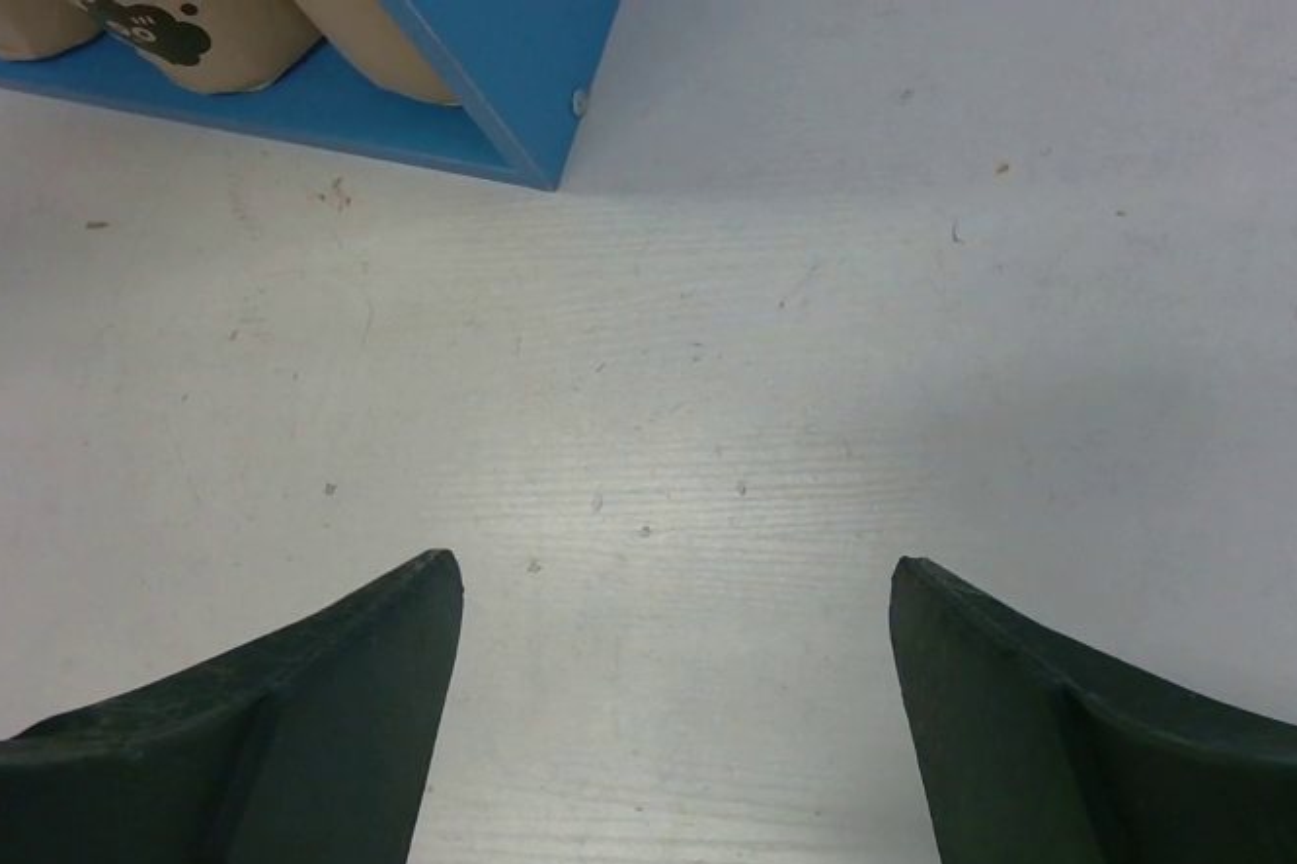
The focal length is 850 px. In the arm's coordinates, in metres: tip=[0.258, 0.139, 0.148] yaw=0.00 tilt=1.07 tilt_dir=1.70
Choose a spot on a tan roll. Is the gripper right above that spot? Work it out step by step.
Tan roll: pixel (383, 39)
Spot straight below the gripper: (779, 594)
Gap right in the picture ≈ -0.133 m
Gap up in the picture ≈ 0.197 m
Picture right, in the arm's axes = (cos(yaw), sin(yaw)) = (cos(0.00), sin(0.00)) = (1.000, 0.000)
Picture up, in the arm's axes = (-sin(yaw), cos(yaw)) = (0.000, 1.000)
Move = gap right × picture right + gap up × picture up = -0.133 × (1.000, 0.000) + 0.197 × (0.000, 1.000) = (-0.133, 0.197) m
Goal = tip + move = (0.258, 0.139) + (-0.133, 0.197) = (0.125, 0.336) m
Distance to move = √((-0.133)² + 0.197²) = 0.238 m
Lined up (within 0.02 m)? 0.238 ≥ 0.02, so no
